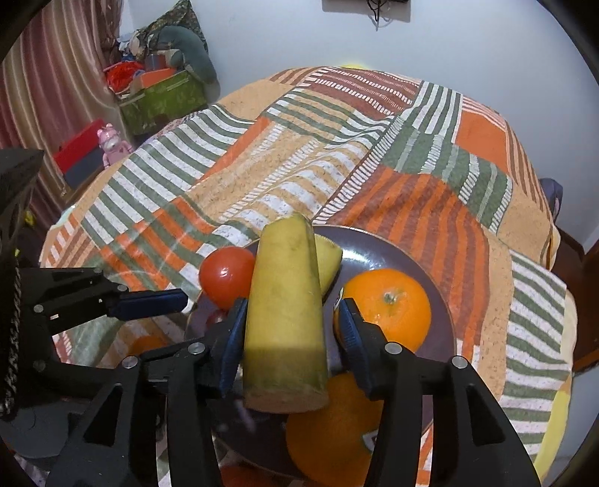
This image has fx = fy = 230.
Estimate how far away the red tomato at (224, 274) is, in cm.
15.6
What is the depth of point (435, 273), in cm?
17.2
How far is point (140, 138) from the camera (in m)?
1.154
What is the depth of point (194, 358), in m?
0.069
